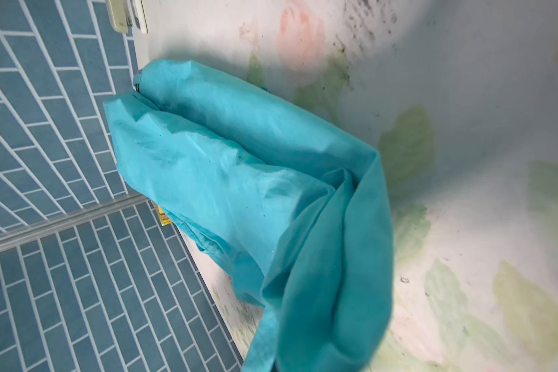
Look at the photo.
TCP approach offset of the turquoise cloth near [266, 183]:
73 mm
the turquoise cloth near [266, 183] left/right from fingers:
left: 27 mm
wrist image vertical delta from the gripper's centerline to the turquoise cloth near [266, 183]:
up: 18 mm
